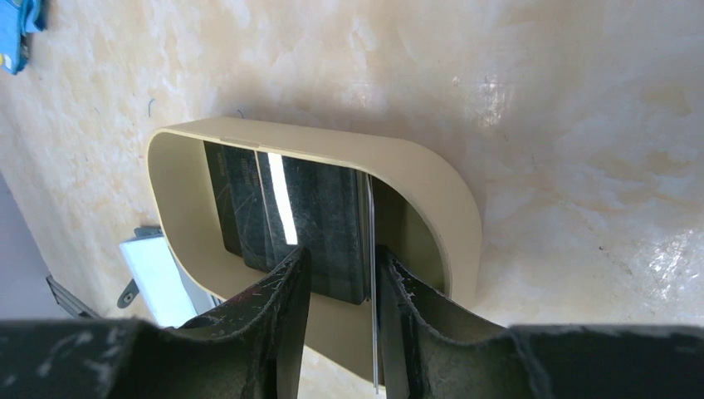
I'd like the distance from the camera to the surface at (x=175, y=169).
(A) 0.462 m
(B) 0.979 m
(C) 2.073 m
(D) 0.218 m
(D)

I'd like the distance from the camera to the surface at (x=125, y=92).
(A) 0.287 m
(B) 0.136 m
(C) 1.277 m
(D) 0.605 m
(A)

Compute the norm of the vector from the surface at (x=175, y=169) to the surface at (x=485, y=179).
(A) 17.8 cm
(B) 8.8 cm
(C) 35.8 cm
(A)

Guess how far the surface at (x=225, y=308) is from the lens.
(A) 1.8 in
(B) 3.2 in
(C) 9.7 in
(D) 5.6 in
(B)

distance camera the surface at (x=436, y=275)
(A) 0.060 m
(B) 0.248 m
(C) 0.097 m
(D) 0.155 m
(D)

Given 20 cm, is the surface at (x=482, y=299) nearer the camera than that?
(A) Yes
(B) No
(A)

